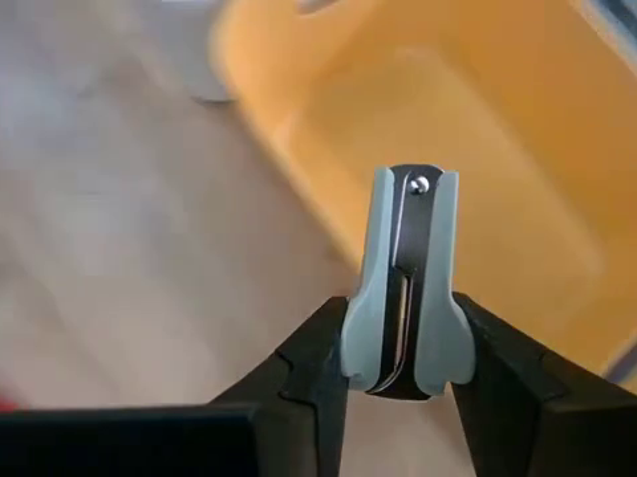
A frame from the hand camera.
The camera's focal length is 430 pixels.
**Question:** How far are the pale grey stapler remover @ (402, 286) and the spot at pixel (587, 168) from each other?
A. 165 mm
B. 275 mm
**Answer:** A

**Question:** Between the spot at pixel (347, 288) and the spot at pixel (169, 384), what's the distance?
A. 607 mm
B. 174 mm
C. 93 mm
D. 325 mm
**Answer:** C

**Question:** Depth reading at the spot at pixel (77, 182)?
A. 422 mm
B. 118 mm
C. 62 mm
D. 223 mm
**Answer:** D

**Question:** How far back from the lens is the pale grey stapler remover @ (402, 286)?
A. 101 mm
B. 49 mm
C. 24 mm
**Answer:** A

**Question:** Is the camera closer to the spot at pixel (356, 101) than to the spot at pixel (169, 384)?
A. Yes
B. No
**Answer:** B

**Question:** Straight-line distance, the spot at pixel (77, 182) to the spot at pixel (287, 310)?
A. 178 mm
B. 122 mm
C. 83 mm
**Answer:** B

